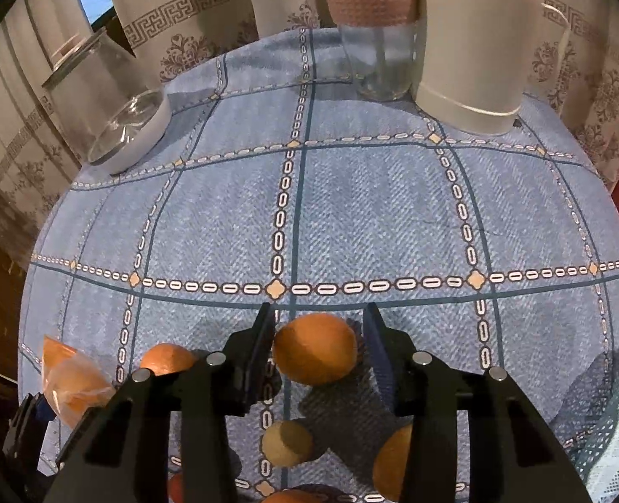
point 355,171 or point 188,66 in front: Point 355,171.
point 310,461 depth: 10.8 centimeters.
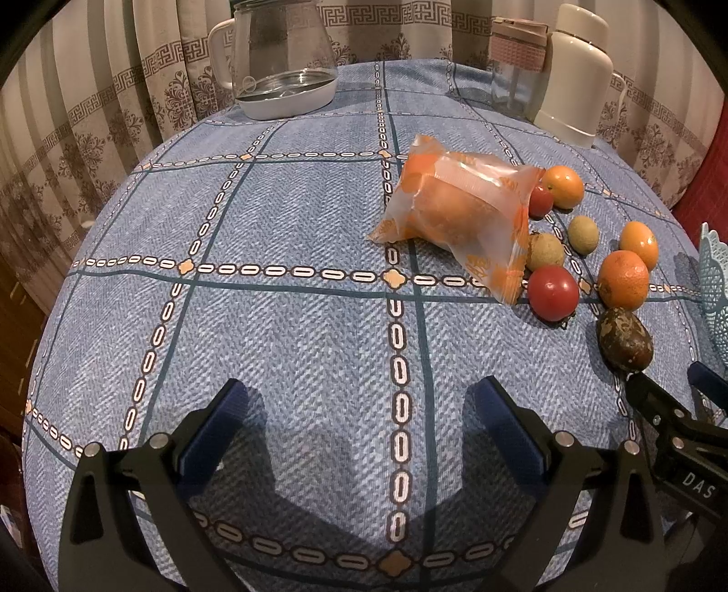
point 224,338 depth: 12.4 centimeters.
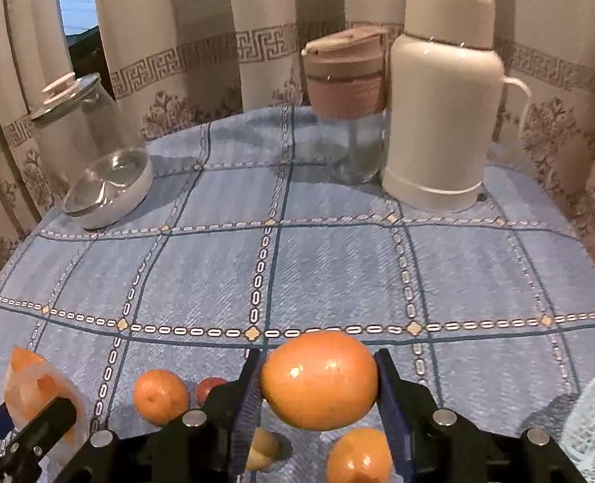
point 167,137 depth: 46.7 centimeters.
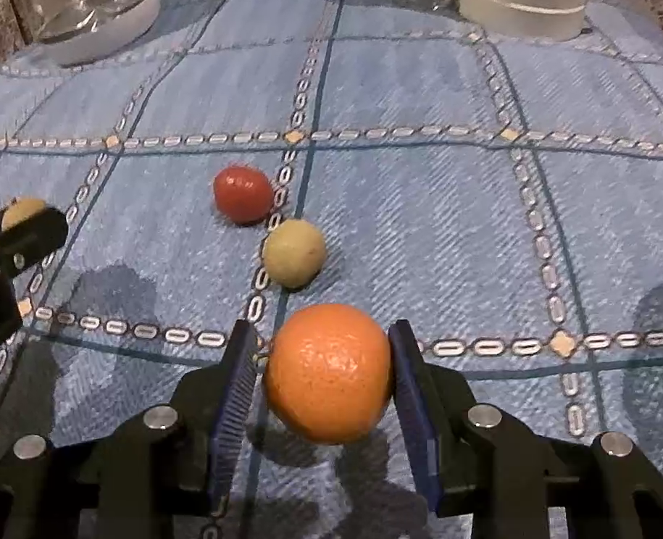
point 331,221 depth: 20.9 centimeters.
